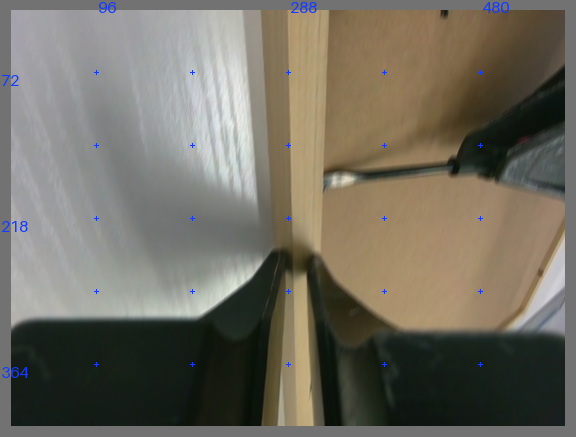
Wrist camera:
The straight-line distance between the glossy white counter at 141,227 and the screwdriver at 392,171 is 108 millimeters.
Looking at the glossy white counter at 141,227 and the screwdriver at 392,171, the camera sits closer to the glossy white counter.
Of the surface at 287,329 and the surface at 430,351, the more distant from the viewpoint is the surface at 287,329.
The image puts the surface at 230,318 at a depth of 77 millimeters.
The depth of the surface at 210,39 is 96 millimeters.
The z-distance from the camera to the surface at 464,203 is 225 millimeters.
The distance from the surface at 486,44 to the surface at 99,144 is 175 millimeters.
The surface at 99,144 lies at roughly 93 millimeters from the camera.
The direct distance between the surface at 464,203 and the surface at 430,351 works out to 220 millimeters.
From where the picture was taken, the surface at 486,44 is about 162 millimeters away.
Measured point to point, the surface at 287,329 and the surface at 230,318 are 97 millimeters apart.
